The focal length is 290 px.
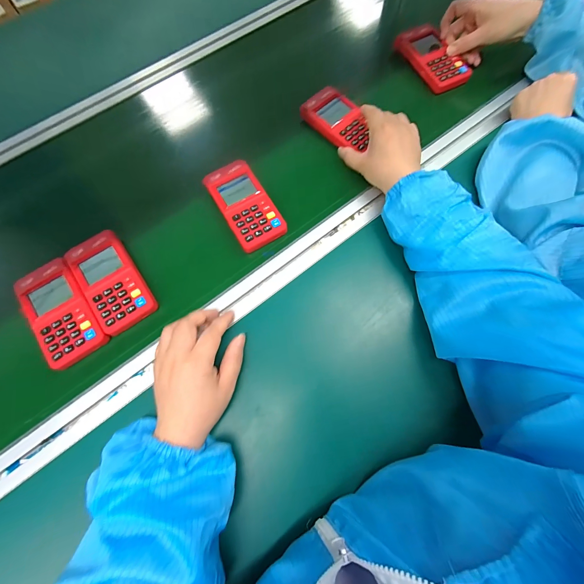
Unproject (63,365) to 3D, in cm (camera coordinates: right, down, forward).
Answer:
(-28.1, 9.0, 35.0)

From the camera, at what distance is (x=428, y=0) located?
0.840 meters

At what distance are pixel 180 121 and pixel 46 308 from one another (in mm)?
794

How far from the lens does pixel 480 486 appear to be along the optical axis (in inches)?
7.65

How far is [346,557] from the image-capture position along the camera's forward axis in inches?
8.18

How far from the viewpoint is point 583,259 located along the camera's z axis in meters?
0.294

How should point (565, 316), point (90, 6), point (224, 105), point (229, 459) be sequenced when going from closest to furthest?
point (565, 316) → point (229, 459) → point (90, 6) → point (224, 105)

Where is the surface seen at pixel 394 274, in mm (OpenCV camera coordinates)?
(141, -25, 392)

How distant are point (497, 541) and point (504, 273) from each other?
9.03 inches

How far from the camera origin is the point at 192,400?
0.947 ft

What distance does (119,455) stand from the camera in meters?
0.263

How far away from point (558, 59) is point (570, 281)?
0.401 metres

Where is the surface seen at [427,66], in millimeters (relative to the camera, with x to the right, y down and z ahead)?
(234, -389, 492)

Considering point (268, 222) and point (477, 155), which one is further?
point (477, 155)

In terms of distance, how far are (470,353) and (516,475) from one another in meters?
0.133

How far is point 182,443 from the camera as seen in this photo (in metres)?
0.283

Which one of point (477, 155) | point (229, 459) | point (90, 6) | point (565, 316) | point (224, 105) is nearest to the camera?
point (565, 316)

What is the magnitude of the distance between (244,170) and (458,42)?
43.8 centimetres

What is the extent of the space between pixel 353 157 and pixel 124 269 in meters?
0.356

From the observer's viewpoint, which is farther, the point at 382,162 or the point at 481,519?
the point at 382,162

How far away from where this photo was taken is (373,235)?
1.331 ft

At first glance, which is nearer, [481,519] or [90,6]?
[481,519]

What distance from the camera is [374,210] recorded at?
420 millimetres
